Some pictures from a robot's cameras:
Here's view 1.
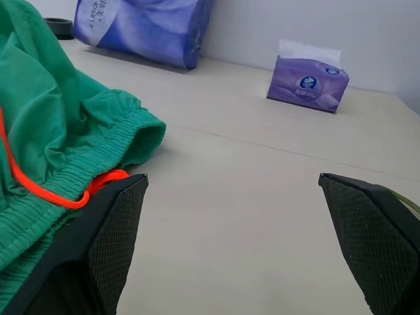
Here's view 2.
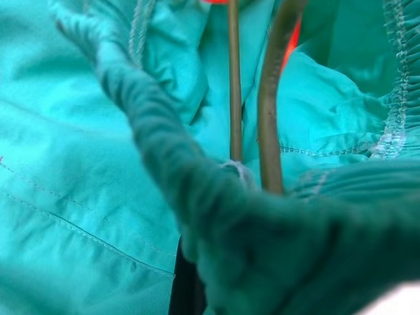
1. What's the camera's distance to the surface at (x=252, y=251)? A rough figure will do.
8 cm
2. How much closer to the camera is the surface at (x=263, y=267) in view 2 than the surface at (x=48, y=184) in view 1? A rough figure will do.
9 cm
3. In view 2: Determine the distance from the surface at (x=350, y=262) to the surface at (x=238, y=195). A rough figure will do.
5 cm
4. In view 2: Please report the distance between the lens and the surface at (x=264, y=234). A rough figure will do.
8 cm
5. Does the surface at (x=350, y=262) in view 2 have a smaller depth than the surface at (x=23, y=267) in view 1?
Yes
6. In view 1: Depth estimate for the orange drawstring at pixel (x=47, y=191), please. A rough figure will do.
16 cm
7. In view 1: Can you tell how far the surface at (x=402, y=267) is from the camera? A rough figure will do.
6 cm
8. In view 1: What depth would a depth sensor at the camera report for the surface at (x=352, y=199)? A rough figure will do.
8 cm
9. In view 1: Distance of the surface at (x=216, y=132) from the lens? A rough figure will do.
32 cm
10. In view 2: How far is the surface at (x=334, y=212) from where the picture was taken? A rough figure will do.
9 cm
